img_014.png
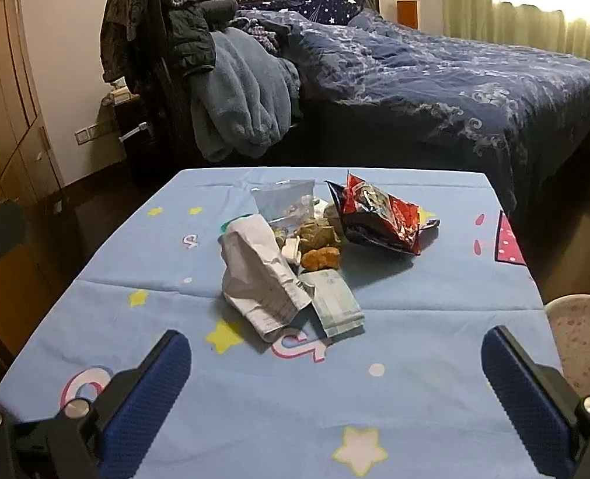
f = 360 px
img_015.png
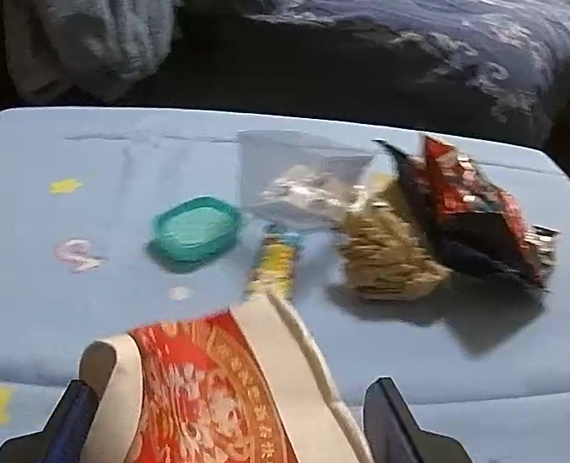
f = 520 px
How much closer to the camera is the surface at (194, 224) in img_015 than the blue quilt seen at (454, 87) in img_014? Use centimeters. 47.5cm
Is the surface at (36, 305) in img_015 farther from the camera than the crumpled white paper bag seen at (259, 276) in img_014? no
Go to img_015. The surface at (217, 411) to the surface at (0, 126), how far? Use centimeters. 43.8cm
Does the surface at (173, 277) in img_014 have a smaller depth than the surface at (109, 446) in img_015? no
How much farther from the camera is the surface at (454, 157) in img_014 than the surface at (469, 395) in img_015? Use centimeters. 48.3cm
